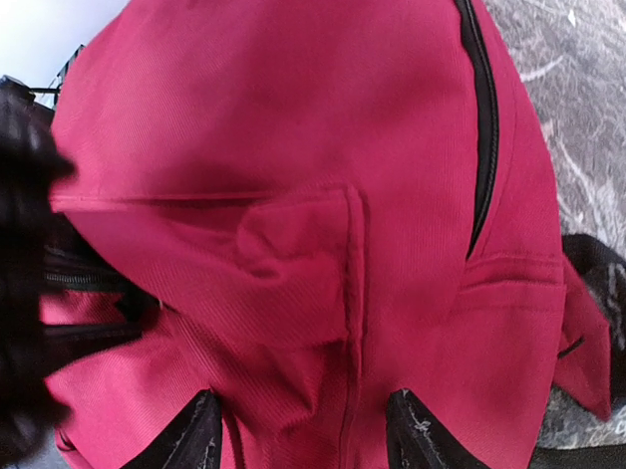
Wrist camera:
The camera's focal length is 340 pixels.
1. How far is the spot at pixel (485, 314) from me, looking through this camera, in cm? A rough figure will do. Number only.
11
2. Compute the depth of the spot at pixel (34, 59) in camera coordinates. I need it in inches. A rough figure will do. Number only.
16
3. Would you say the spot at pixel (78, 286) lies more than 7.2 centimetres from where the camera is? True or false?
True.
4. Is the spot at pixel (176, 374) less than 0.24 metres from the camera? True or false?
True.
